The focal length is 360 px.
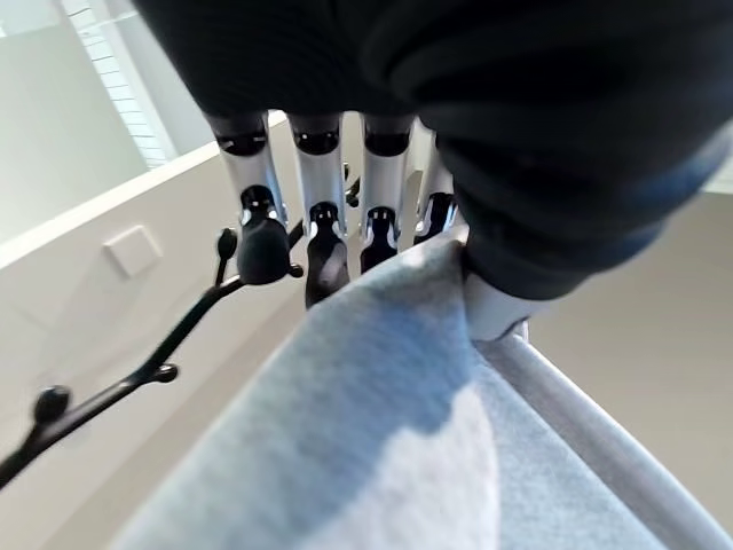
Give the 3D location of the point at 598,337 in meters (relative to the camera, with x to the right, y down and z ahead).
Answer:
(0.456, 0.084, 0.732)

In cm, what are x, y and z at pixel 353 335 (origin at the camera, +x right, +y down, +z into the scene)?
(-0.5, 1.0, 8.8)

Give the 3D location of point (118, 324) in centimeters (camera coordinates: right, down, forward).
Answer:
(-54.0, 6.0, 75.9)

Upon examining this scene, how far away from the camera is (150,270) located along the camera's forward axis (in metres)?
0.78

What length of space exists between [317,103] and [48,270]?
2.595 feet

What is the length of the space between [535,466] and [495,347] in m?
0.03

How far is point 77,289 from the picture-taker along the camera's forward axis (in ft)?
2.22

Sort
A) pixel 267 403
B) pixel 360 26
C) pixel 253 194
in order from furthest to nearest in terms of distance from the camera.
pixel 253 194, pixel 267 403, pixel 360 26

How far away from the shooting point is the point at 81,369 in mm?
721

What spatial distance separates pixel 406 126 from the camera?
110mm

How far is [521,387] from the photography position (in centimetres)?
10.3

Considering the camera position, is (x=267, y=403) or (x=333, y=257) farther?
(x=333, y=257)

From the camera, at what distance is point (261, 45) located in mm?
63

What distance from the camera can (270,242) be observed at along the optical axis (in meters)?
0.13

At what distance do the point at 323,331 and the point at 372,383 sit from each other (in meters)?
0.02

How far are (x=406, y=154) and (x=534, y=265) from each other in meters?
0.08

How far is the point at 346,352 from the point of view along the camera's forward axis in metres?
0.09

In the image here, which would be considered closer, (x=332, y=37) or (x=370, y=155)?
(x=332, y=37)

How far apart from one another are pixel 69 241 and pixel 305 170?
0.74 m

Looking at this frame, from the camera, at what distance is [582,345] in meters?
0.72

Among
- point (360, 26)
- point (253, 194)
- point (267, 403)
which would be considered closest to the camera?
point (360, 26)

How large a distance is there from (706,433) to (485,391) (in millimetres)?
711
